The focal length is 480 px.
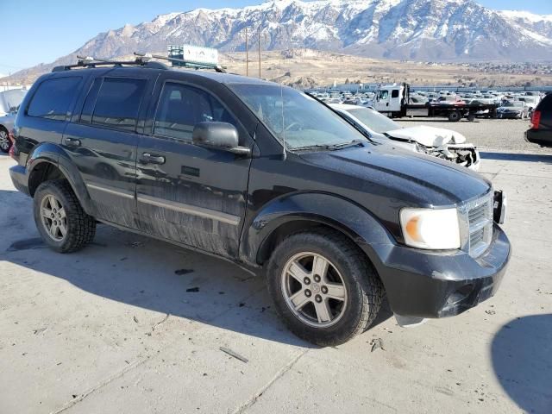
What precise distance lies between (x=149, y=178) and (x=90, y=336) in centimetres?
131

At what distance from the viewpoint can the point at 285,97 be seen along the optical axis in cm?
417

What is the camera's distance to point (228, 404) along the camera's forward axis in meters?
2.68

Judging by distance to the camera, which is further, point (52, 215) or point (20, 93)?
point (20, 93)

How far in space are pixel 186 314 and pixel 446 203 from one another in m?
2.08

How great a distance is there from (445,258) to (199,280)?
2260mm

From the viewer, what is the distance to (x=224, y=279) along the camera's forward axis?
4352 millimetres

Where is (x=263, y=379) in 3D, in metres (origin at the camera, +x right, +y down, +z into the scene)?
(-0.08, 1.05, 2.92)

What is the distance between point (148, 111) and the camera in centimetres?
403

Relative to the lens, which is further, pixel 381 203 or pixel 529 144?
pixel 529 144

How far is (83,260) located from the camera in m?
4.75

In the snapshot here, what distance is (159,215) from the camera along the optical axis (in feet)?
12.9

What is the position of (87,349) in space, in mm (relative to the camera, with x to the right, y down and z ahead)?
(-1255, 951, 3188)

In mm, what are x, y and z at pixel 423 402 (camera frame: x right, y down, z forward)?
(845, 1116, 2732)

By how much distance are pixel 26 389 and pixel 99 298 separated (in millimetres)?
1190

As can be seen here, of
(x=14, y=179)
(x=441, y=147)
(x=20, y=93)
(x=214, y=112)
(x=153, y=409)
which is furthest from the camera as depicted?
(x=20, y=93)

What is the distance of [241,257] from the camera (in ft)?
11.7

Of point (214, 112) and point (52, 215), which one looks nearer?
point (214, 112)

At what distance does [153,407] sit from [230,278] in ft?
5.92

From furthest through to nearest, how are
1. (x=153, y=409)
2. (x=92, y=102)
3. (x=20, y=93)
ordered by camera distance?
(x=20, y=93)
(x=92, y=102)
(x=153, y=409)

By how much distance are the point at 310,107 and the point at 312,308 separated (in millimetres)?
1843

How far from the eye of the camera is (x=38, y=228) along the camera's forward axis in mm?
5043

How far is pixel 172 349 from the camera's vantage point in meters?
3.21
